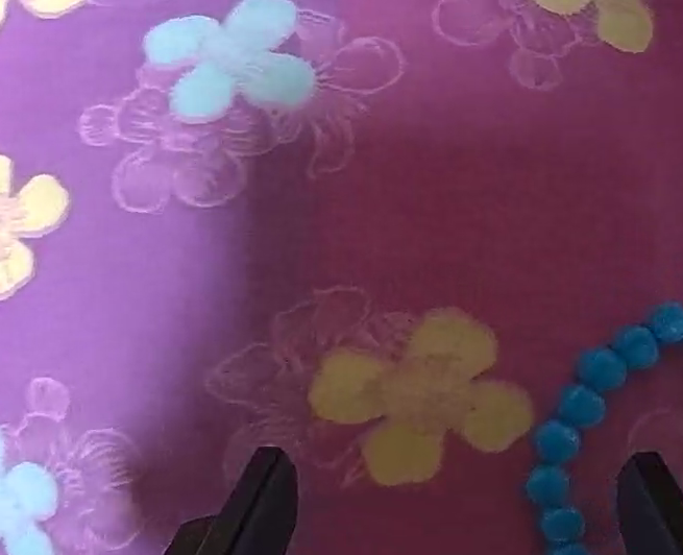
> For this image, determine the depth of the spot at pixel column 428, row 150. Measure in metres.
Approximately 0.140 metres.
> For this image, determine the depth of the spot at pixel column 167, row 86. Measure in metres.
Approximately 0.148 metres.
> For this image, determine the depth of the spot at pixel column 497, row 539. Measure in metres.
Approximately 0.130 metres.
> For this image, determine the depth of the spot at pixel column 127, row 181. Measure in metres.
Approximately 0.146 metres.
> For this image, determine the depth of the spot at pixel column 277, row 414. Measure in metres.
Approximately 0.137 metres.
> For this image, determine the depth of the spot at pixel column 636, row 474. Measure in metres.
Approximately 0.097 metres.
